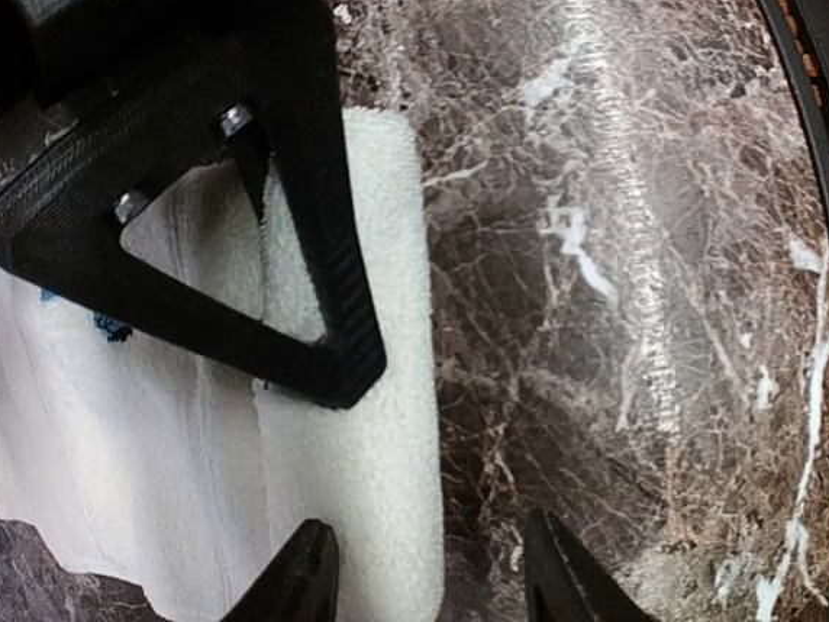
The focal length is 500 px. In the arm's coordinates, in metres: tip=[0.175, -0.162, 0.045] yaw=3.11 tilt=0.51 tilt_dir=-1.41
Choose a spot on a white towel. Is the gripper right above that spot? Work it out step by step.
White towel: pixel (163, 473)
Going straight down, the gripper lands at: (435, 524)
Gap right in the image ≈ -0.087 m
Gap up in the image ≈ -0.003 m
Image right, in the arm's axes = (cos(yaw), sin(yaw)) = (cos(3.11), sin(3.11)) = (-1.000, 0.032)
Image up, in the arm's axes = (-sin(yaw), cos(yaw)) = (-0.032, -1.000)
Move = gap right × image right + gap up × image up = -0.087 × (-1.000, 0.032) + (-0.003) × (-0.032, -1.000) = (0.087, 0.000) m
Goal = tip + move = (0.175, -0.162) + (0.087, 0.000) = (0.262, -0.162) m
Length of the move = √(0.087² + 0.000²) = 0.087 m
Lined up (within 0.02 m)? 0.087 ≥ 0.02, so no
